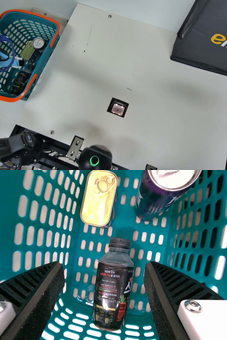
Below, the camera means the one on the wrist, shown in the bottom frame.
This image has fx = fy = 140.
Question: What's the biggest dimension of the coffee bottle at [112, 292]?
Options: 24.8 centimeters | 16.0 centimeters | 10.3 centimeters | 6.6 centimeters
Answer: 16.0 centimeters

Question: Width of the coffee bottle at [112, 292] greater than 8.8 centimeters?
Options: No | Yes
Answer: No

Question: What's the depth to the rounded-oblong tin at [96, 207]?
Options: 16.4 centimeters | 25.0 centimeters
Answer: 25.0 centimeters

